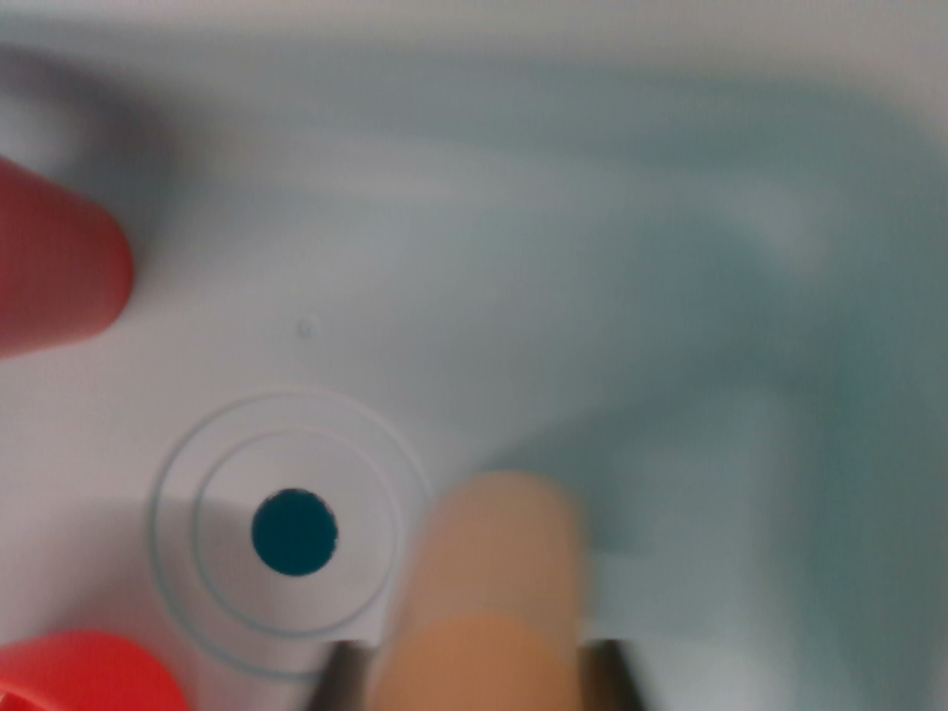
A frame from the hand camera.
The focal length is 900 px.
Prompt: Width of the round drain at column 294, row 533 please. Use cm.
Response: 5.9 centimetres

